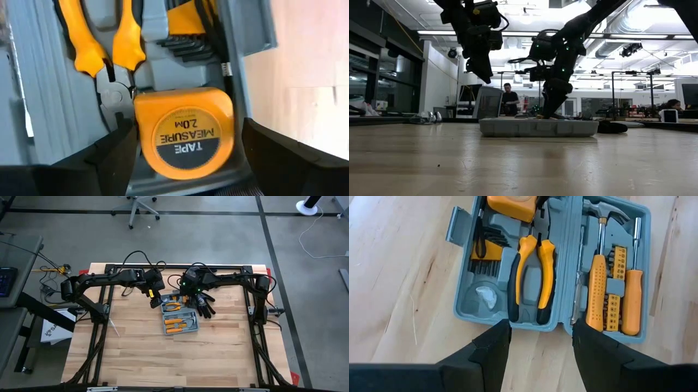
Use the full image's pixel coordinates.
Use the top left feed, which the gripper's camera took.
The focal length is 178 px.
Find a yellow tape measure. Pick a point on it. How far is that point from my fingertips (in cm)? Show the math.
Where the fingertips would meet: at (192, 128), depth ≈ 10.9 cm
Yellow tape measure: at (185, 133), depth ≈ 10.0 cm
Forward = object depth - fingertip depth = 10.0 - 10.9 = -0.9 cm
Right of the fingertips ≈ -0.5 cm
Down from the fingertips ≈ 0.1 cm
Straight-line distance = √(forward² + right² + down²) = √((-0.9)² + (-0.5)² + 0.1²) = 1.0 cm
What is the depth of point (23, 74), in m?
0.108
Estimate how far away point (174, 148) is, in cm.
10.0
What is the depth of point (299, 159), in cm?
6.2
